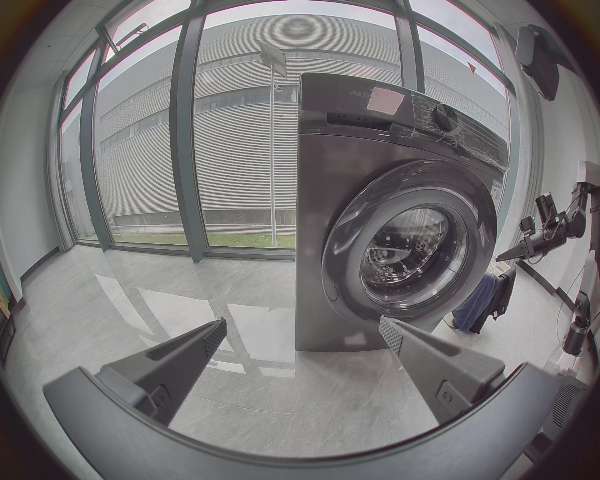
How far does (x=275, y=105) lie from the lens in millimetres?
803

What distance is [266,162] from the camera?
96.0 centimetres

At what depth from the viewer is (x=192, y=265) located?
1.09 m

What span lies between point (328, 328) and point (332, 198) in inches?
16.05

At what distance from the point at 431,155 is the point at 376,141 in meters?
0.12

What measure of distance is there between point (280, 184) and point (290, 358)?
956 millimetres

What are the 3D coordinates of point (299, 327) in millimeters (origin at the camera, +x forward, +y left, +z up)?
(487, -1, -284)

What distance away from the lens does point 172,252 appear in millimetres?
1194

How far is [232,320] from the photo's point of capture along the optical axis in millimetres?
701

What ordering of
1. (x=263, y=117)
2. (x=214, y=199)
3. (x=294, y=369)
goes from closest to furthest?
(x=294, y=369) < (x=263, y=117) < (x=214, y=199)

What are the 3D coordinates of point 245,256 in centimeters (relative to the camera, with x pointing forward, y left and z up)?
(118.2, 40.8, -12.3)

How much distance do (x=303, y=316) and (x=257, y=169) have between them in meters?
0.91

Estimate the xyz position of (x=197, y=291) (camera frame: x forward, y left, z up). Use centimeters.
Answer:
(85.0, 61.1, -30.9)

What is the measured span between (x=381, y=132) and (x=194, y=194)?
1.19 meters

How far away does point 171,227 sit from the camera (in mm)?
1158

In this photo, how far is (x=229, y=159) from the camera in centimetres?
94.9

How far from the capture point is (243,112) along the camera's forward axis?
0.82 m

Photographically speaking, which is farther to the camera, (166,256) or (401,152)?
(166,256)

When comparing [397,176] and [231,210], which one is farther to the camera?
[231,210]

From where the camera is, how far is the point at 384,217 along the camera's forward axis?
0.30 m

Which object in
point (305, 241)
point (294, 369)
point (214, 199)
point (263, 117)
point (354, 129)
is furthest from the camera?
point (214, 199)

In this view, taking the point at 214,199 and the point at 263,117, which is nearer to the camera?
the point at 263,117

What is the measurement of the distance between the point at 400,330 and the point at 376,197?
247mm
